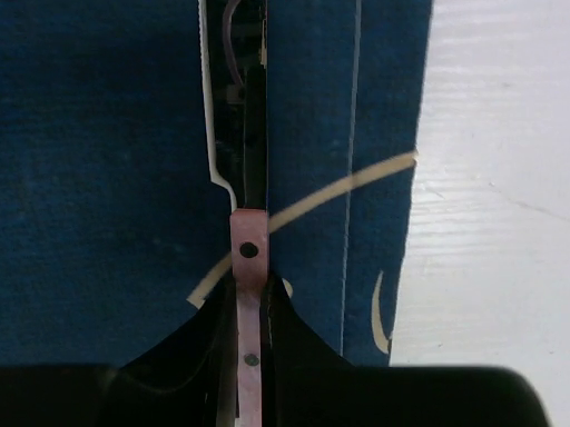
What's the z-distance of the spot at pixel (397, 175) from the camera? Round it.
The spot at pixel (397, 175) lies at roughly 14 cm from the camera.
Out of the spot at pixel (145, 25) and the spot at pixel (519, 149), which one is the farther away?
Of the pair the spot at pixel (145, 25) and the spot at pixel (519, 149), the one farther out is the spot at pixel (519, 149).
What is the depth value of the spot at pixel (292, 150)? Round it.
The range from the camera to the spot at pixel (292, 150) is 14 cm.
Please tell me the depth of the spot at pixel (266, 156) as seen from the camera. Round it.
From where the picture was taken, the spot at pixel (266, 156) is about 13 cm away.
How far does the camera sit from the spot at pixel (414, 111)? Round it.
The range from the camera to the spot at pixel (414, 111) is 13 cm.
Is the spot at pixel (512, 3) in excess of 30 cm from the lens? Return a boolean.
false
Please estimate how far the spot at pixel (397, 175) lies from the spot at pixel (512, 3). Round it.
Measured point to point, the spot at pixel (397, 175) and the spot at pixel (512, 3) are 6 cm apart.
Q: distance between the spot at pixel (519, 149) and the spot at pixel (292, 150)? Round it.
Going straight from the spot at pixel (519, 149) to the spot at pixel (292, 150) covers 7 cm.
